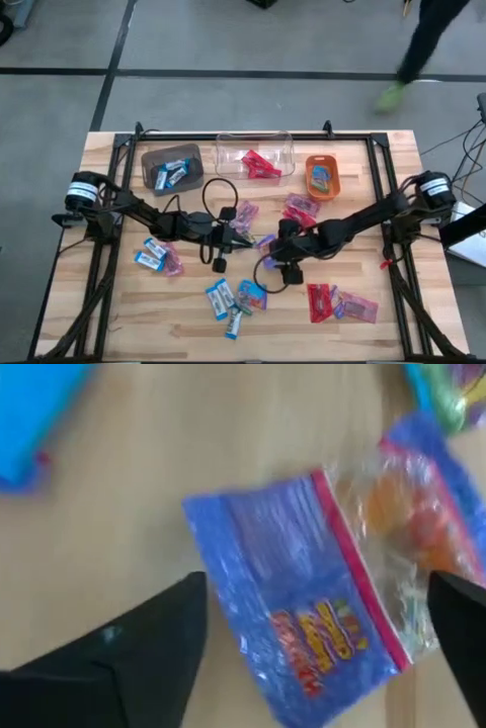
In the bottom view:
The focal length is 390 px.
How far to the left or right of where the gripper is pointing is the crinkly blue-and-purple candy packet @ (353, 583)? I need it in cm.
right: 0.8cm
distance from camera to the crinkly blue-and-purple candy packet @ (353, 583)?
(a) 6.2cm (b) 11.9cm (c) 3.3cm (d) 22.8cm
b
